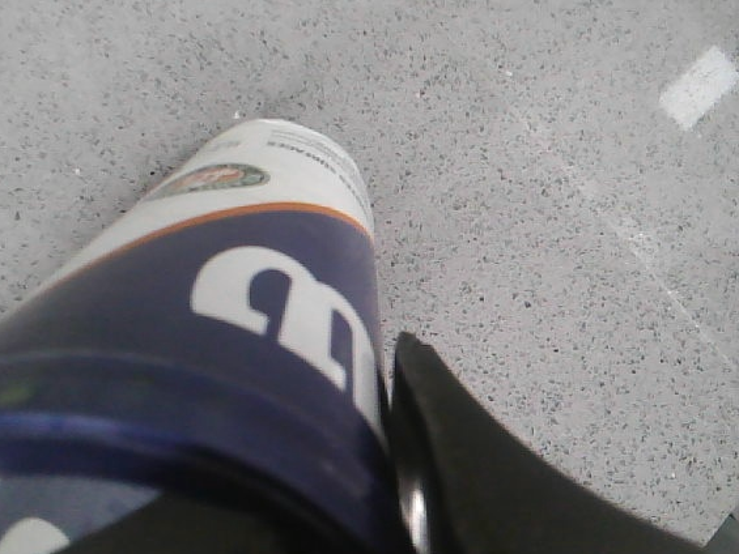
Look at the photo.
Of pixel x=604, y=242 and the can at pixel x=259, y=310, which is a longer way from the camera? pixel x=604, y=242
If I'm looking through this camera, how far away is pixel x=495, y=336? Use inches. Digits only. 11.8
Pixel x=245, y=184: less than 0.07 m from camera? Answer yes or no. no
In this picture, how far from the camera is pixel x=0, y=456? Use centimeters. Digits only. 7.2
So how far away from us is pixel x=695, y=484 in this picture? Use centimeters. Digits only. 31.4
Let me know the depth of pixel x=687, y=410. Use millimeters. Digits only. 318
